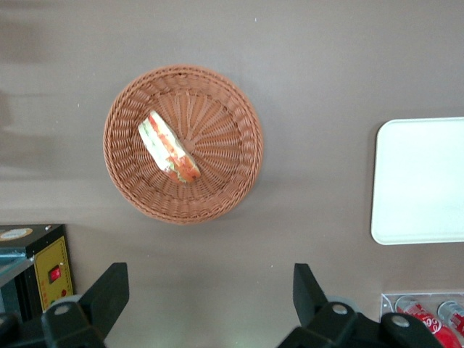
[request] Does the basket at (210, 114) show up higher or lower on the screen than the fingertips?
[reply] higher
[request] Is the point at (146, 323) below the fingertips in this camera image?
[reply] yes
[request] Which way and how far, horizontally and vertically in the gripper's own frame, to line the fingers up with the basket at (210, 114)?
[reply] left by 3.2 cm, up by 11.1 cm
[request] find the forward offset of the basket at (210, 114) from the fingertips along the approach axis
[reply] around 41.5 cm
